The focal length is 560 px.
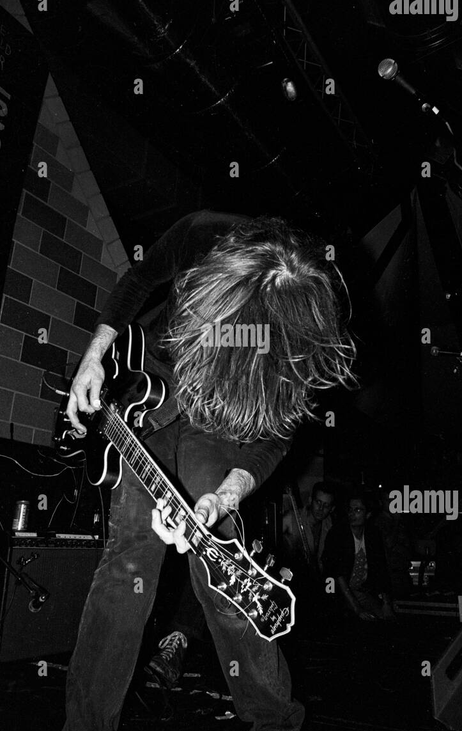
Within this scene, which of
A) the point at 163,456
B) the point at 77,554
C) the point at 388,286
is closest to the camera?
the point at 163,456

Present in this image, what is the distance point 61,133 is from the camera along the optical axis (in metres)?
2.80

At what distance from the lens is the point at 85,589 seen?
7.09ft

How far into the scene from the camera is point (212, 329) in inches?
64.4

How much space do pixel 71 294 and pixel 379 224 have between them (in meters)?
1.93

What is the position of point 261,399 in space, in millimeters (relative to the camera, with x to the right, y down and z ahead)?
(91, 101, 1657)

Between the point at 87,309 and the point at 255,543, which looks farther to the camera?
the point at 87,309

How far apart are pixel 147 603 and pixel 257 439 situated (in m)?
0.58

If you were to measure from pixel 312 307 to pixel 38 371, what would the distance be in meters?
1.63

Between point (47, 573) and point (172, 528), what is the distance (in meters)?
0.83

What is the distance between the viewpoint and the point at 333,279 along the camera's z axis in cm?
175

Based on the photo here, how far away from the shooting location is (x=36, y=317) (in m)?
2.76

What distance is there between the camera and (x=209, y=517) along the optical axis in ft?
4.95

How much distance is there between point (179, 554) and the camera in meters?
2.33

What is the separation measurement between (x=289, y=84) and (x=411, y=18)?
59 centimetres

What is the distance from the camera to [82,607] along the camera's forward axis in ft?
6.99

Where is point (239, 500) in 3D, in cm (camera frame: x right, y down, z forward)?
(2, 39, 161)

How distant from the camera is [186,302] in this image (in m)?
1.74

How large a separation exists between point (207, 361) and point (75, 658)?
2.98ft

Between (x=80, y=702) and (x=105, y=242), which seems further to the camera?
(x=105, y=242)

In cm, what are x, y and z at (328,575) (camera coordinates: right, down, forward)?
(68, 145, 385)

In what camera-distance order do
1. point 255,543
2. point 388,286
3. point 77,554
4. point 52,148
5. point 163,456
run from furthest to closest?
1. point 388,286
2. point 52,148
3. point 77,554
4. point 163,456
5. point 255,543
